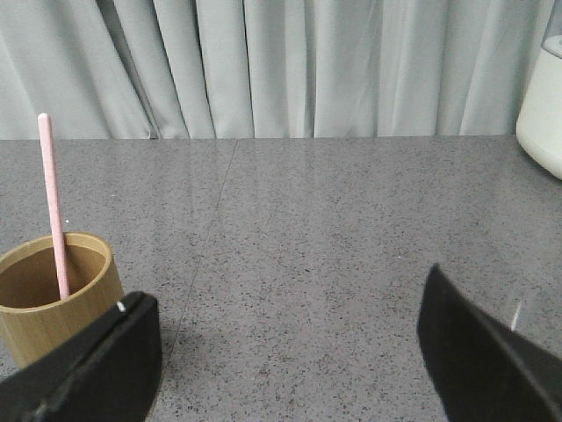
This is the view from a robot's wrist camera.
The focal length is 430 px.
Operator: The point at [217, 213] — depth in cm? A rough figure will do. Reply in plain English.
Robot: I'd estimate 58 cm.
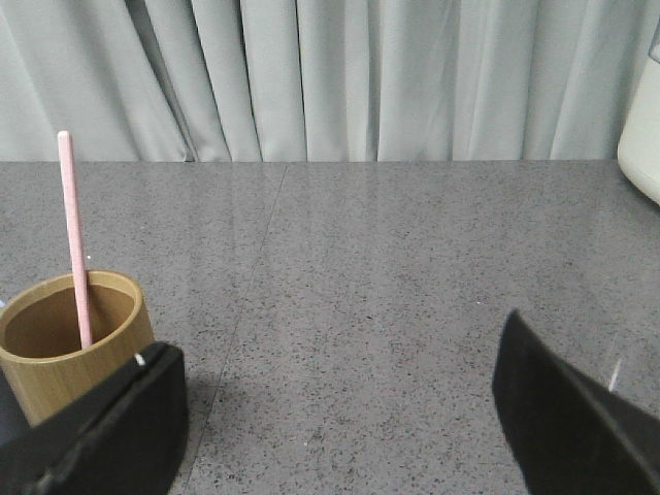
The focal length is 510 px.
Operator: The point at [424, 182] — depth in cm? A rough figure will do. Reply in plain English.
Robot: I'd estimate 72 cm.
